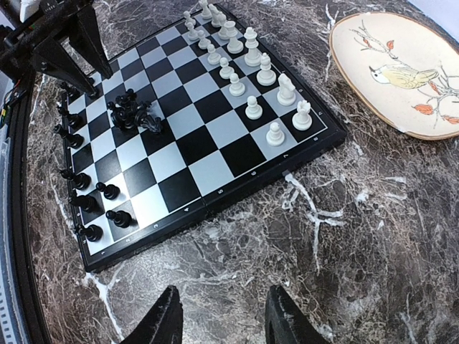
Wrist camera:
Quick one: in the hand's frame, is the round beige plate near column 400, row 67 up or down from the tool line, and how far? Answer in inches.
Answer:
Go 4.1 inches up.
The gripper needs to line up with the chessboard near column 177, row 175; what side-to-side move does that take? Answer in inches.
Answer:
I'd say 1.7 inches to the left.
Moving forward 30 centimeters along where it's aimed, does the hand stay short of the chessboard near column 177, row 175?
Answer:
no
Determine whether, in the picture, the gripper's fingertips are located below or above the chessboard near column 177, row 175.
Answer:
The gripper's fingertips appear below the chessboard near column 177, row 175 in the picture.
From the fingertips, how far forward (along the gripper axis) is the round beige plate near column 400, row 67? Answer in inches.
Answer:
About 7.4 inches, forward only.
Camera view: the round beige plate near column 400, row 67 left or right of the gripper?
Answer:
Should be right.
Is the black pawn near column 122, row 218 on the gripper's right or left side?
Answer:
The black pawn near column 122, row 218? left.
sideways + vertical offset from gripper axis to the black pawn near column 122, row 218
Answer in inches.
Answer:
Shift 3.6 inches to the left and 1.6 inches down.
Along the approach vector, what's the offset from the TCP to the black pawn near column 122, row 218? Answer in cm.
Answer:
Around 10.7 centimeters to go.
